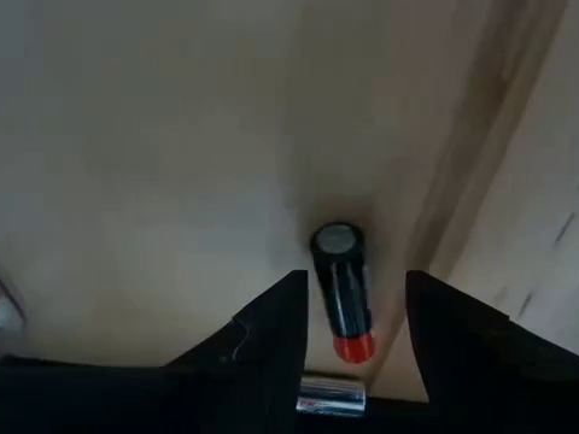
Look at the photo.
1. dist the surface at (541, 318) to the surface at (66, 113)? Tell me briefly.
~13.6cm
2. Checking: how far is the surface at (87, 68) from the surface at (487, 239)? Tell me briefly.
It comes to 9.7cm.
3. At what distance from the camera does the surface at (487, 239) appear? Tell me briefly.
I'd estimate 9.5cm.
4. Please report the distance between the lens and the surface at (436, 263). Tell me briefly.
Roughly 10.2cm.
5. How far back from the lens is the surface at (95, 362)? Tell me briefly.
Around 15.5cm.
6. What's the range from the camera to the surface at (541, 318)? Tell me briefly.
Approximately 11.2cm.
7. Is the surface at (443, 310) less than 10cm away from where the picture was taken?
yes
